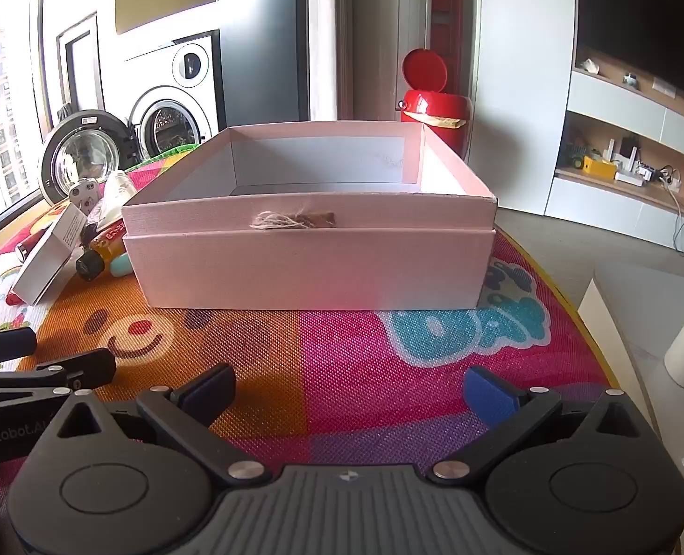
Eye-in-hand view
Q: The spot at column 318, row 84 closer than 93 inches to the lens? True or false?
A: True.
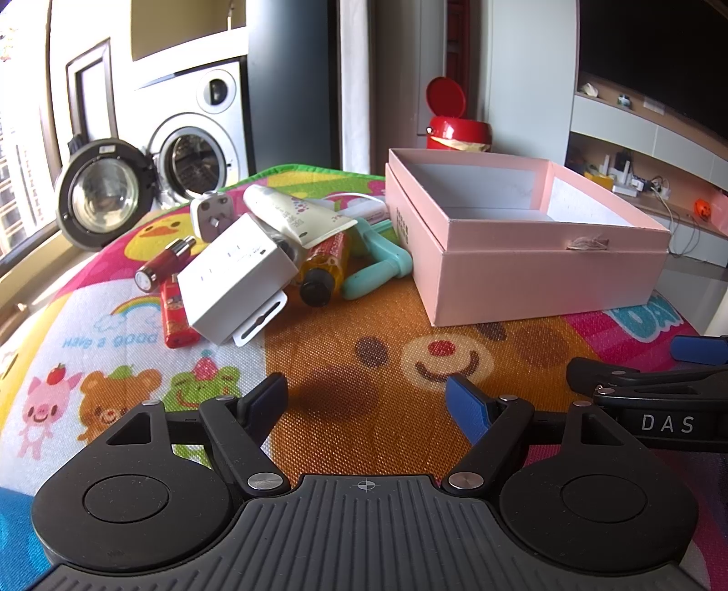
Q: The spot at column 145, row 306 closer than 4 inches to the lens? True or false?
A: False.
